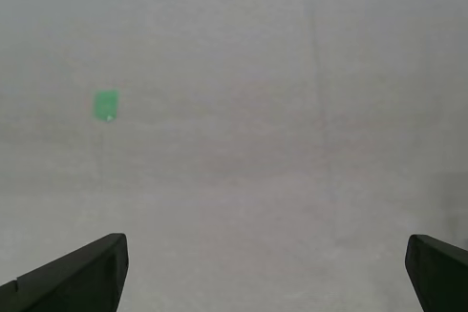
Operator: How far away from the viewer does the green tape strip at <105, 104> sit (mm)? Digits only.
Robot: 302
